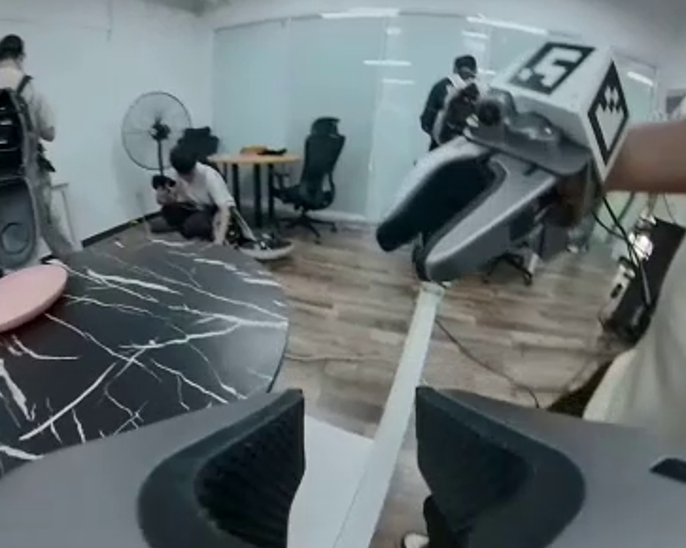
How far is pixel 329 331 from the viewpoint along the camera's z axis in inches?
60.81

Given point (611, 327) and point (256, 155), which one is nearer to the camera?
point (611, 327)

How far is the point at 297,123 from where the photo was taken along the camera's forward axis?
116.12 inches

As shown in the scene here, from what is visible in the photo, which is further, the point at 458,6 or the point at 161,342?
the point at 458,6

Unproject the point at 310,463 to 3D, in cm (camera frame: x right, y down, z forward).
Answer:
(-6.7, 38.3, 52.1)

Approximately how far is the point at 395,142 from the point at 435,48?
3.472ft

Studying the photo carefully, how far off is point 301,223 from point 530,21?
3.107 metres

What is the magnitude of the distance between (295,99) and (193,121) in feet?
4.248

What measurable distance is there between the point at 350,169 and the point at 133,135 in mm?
2242

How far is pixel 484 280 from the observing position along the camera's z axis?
2.076 meters

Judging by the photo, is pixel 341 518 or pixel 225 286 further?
pixel 225 286

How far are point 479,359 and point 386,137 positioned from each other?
7.858 feet

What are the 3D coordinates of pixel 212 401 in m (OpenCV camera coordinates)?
(-0.171, 0.168, 0.344)

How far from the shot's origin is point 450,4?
1996 mm

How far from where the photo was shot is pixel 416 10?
2.110m

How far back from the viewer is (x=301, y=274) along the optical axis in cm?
208.4

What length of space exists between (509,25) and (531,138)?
129.37 inches

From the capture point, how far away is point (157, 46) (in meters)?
2.213

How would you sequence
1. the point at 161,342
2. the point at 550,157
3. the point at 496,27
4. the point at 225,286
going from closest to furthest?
the point at 550,157 < the point at 161,342 < the point at 225,286 < the point at 496,27

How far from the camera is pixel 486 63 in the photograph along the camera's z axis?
2.177 metres

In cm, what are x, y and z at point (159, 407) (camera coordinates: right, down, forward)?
(-23.8, 17.5, 32.2)

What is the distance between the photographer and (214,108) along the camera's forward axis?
3.091 m

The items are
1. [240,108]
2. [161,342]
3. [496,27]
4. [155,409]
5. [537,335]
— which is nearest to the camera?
[155,409]
